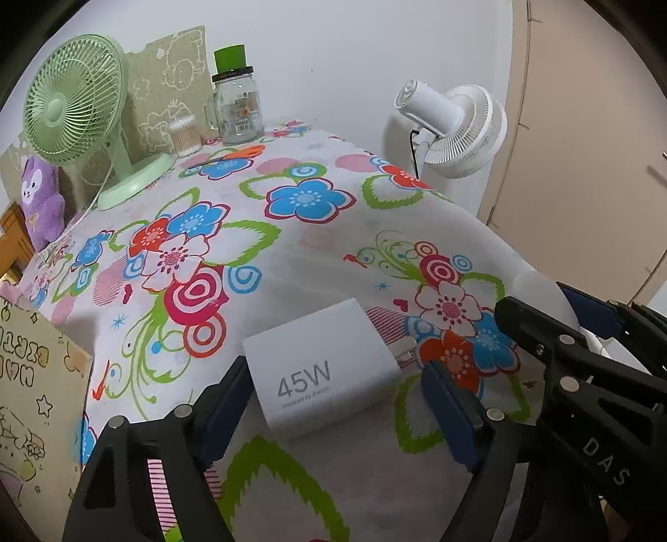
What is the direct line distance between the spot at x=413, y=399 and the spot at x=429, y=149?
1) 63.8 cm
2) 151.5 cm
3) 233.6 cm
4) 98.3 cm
1
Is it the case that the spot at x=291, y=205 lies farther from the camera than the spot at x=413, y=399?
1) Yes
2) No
1
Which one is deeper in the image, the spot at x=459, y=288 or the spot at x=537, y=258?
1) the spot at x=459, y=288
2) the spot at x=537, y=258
2
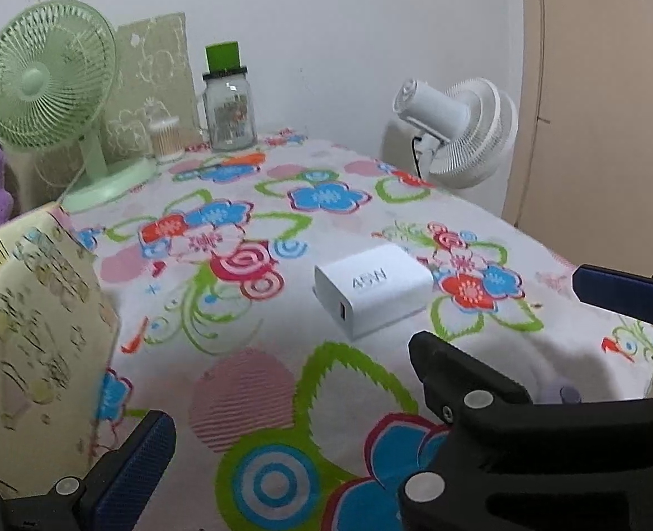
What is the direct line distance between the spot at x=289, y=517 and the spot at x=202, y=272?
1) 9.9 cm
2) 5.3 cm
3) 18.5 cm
3
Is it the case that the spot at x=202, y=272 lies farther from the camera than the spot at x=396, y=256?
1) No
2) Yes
2
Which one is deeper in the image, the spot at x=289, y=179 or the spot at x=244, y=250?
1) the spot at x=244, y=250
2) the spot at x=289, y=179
2
